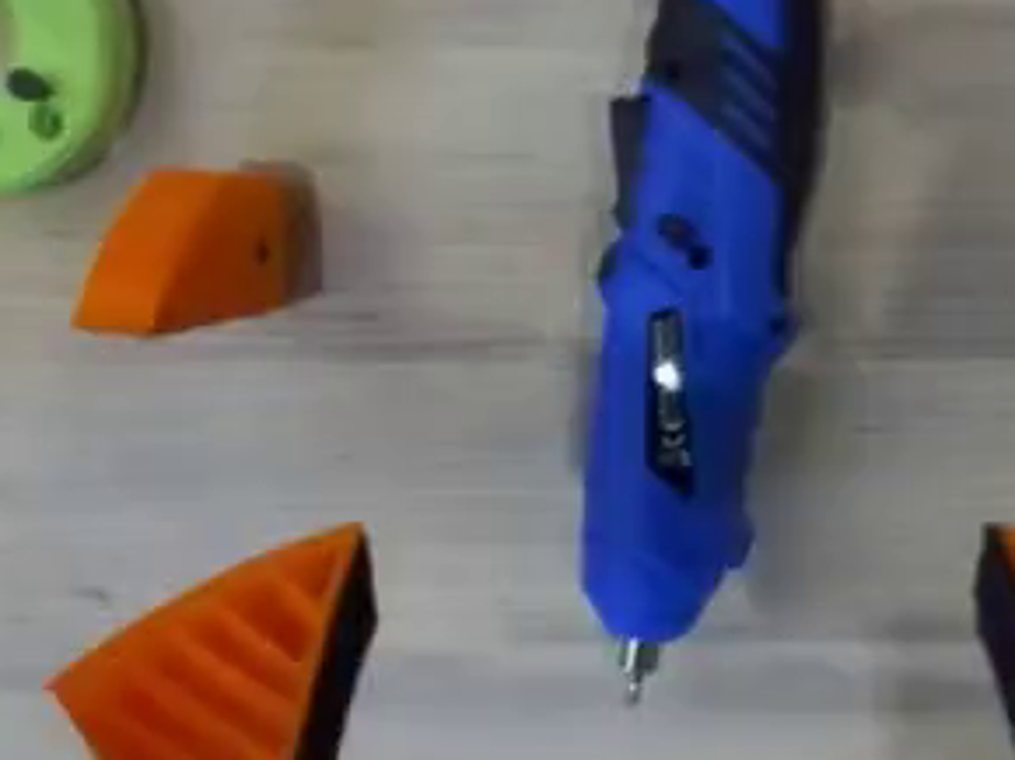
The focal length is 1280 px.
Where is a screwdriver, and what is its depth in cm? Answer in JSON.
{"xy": [701, 239], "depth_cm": 33.4}
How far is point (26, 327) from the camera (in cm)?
39.4
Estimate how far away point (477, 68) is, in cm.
36.6
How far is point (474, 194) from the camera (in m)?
0.374
